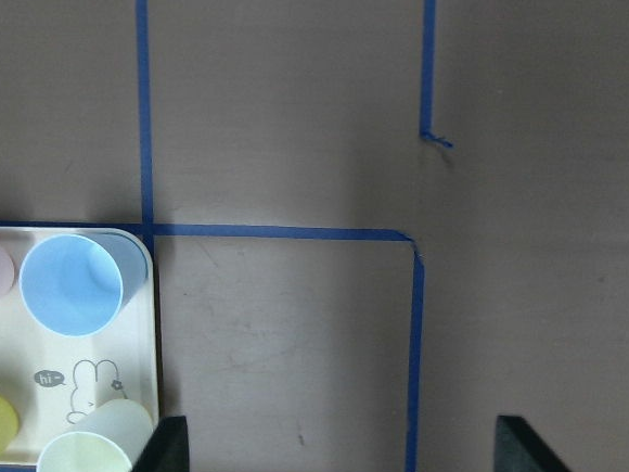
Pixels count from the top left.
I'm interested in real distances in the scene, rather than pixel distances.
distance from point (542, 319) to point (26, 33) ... 513 millimeters
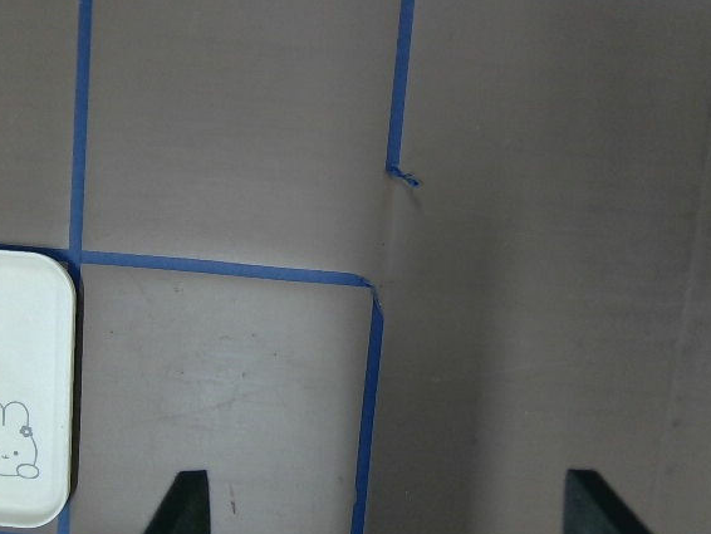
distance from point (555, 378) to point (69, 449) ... 394 millimeters
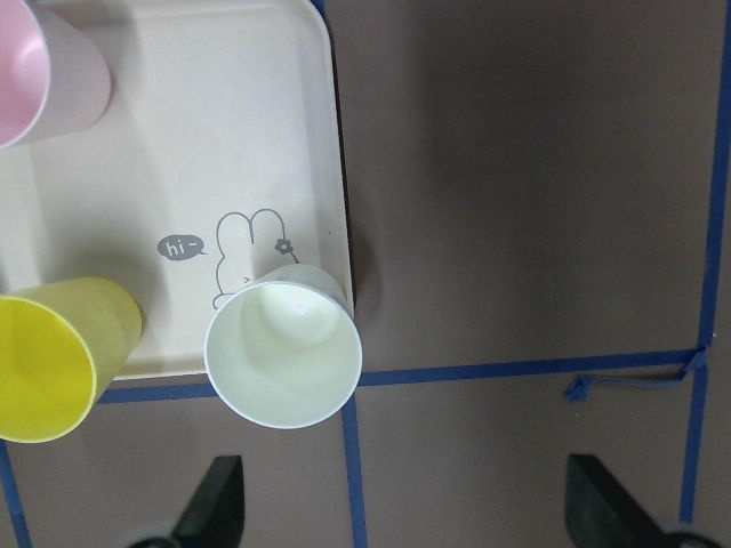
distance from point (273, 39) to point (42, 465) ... 321 millimeters
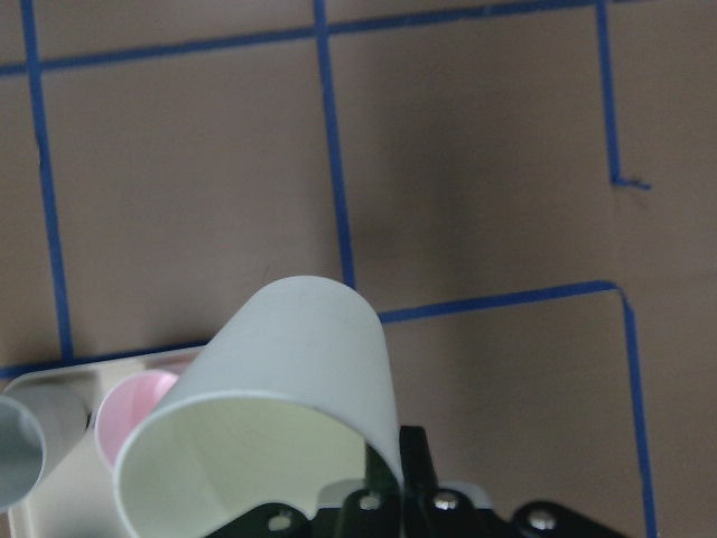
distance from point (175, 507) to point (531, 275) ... 365 millimeters
